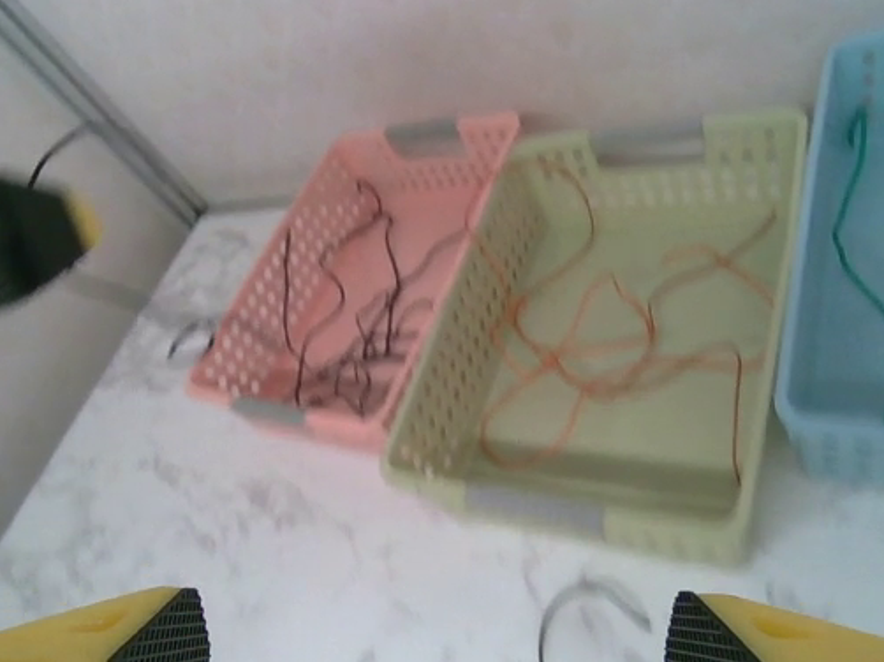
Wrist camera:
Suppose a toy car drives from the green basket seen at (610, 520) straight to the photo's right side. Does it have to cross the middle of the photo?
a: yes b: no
b: no
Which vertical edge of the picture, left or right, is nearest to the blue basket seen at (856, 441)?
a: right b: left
a: right
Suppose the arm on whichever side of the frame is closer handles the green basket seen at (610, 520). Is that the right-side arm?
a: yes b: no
a: yes
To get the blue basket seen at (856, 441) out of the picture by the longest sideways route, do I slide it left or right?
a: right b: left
b: left
